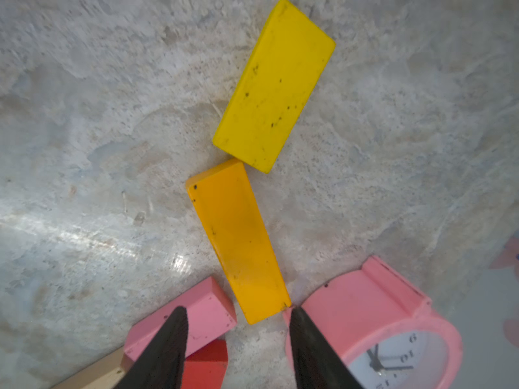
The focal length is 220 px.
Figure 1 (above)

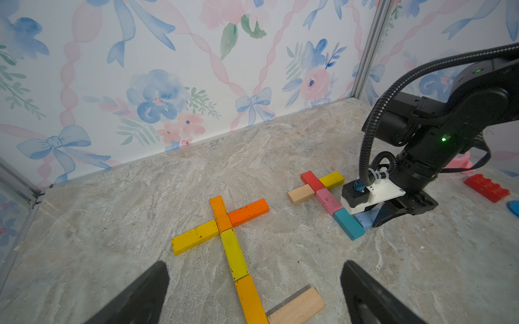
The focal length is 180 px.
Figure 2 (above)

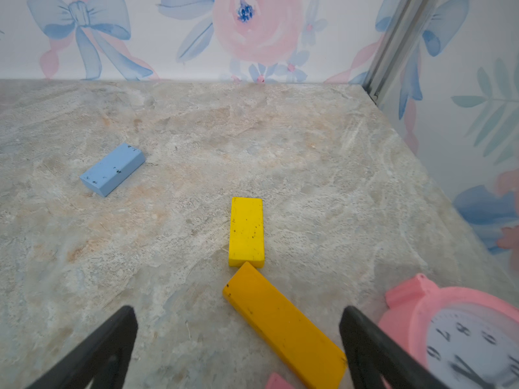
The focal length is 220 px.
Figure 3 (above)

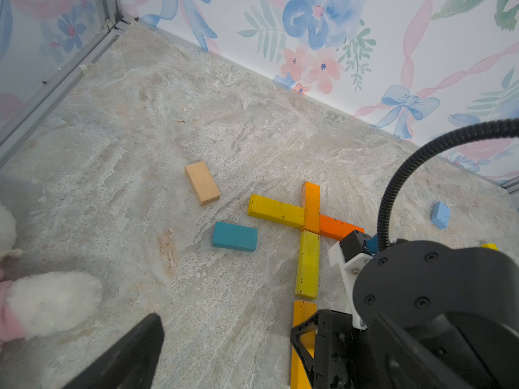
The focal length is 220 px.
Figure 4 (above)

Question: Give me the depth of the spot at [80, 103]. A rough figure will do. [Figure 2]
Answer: Roughly 18in

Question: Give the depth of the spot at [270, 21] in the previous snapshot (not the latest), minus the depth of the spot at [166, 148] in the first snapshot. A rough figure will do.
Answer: 10in

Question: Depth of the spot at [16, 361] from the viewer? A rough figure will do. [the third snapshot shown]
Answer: Roughly 5in

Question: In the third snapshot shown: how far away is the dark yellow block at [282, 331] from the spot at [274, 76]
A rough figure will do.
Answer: Roughly 15in

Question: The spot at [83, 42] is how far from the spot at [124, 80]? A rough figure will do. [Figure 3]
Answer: Roughly 3in

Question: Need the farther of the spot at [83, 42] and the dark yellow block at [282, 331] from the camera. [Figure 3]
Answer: The spot at [83, 42]

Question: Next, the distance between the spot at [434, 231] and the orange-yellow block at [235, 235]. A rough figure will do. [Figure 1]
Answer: Roughly 6in

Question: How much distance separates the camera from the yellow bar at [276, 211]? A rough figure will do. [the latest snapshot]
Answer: Roughly 13in

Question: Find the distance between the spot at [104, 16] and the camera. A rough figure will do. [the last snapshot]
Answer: Roughly 18in

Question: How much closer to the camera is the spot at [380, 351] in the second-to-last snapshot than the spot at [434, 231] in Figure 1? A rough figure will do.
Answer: 4in

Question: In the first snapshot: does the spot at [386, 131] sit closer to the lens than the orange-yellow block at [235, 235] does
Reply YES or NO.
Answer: NO

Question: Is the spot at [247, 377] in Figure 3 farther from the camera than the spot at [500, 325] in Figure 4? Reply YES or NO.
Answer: YES

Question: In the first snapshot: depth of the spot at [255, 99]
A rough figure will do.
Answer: Roughly 4in

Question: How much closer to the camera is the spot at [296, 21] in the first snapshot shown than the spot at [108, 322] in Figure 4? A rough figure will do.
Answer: 5in

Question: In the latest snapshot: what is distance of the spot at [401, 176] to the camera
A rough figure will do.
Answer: Roughly 5in

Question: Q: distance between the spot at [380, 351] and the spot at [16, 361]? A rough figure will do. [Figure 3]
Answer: Roughly 9in

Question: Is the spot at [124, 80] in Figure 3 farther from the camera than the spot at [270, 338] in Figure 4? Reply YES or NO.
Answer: YES

